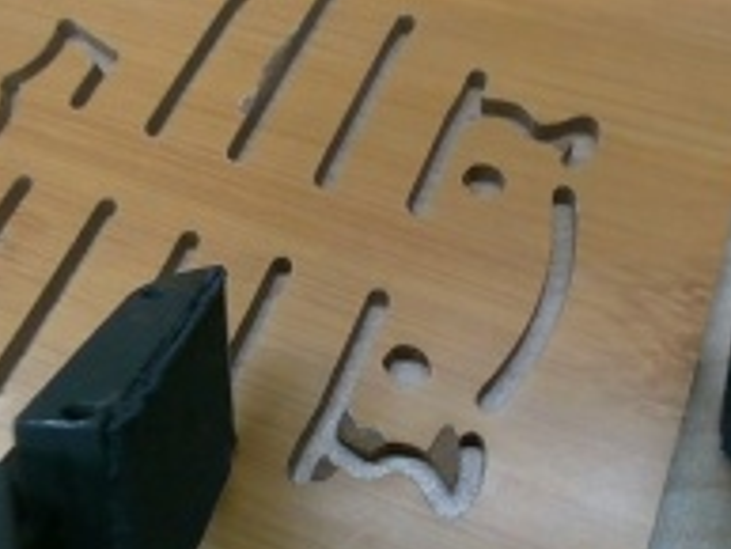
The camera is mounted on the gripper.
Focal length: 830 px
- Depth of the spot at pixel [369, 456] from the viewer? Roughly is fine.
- 109 millimetres
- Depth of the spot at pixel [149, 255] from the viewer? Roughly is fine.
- 127 millimetres
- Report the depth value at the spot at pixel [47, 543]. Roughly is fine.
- 65 millimetres
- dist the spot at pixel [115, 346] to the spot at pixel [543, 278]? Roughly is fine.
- 64 millimetres
